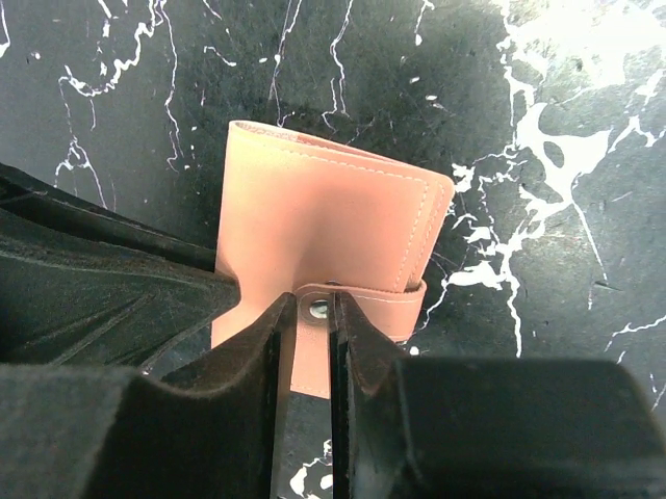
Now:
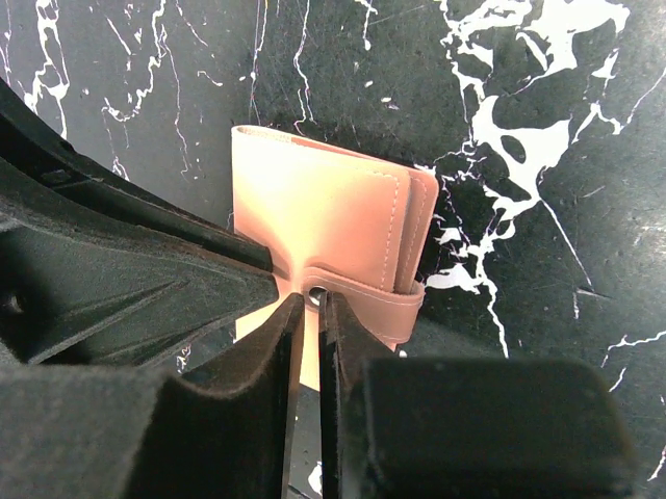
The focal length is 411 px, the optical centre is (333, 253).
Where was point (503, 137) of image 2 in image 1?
[545, 143]
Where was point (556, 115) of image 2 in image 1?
[598, 126]
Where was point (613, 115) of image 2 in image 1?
[649, 129]
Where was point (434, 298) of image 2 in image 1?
[455, 295]
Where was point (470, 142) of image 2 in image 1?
[513, 146]
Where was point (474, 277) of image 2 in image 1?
[498, 273]
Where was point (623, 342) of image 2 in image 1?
[627, 329]
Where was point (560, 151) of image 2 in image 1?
[597, 159]
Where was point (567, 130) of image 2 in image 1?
[606, 140]
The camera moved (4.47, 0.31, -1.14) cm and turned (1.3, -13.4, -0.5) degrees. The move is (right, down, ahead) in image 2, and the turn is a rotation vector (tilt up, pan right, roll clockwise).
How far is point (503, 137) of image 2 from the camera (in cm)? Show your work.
Match in image 1: (545, 143)
Lens distortion: small
With the camera's turn undone = (545, 143) rotated by (-1.3, 13.4, 0.5) degrees = (685, 138)
Parallax in x = 685 - 503 = 182 px
Pixels from centre = 685 - 333 = 352 px
Depth = (focal length * move right - pixels from centre * move ahead) / parallax = (411 * 4.47 - 352 * (-1.14)) / 182 = (1837.17 - (-401.28)) / 182 = 2238.45 / 182 = 12.3 cm
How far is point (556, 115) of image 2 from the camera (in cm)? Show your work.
Match in image 1: (598, 126)
Lens distortion: small
With the camera's turn undone = (598, 126) rotated by (-1.3, 13.4, 0.5) degrees = (760, 114)
Parallax in x = 760 - 556 = 204 px
Pixels from centre = 760 - 333 = 427 px
Depth = (focal length * move right - pixels from centre * move ahead) / parallax = (411 * 4.47 - 427 * (-1.14)) / 204 = (1837.17 - (-486.78)) / 204 = 2323.95 / 204 = 11.4 cm
